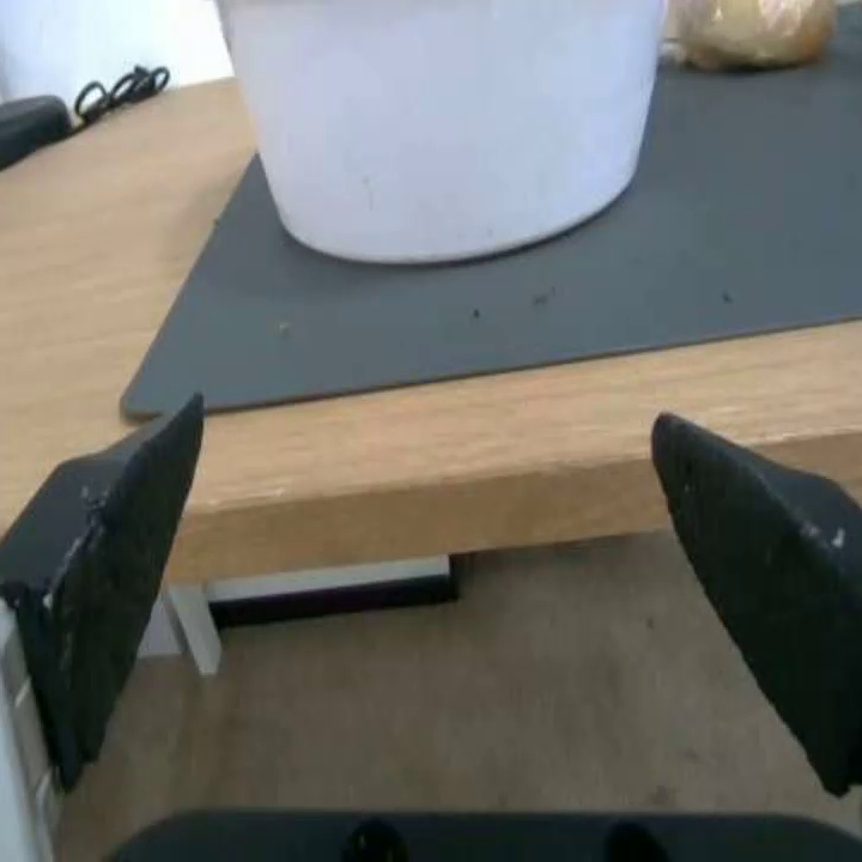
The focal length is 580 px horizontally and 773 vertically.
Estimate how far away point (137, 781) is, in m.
0.961
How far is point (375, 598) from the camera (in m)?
1.117
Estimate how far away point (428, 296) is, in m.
0.229
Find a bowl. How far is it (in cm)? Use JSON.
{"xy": [442, 120], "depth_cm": 20.8}
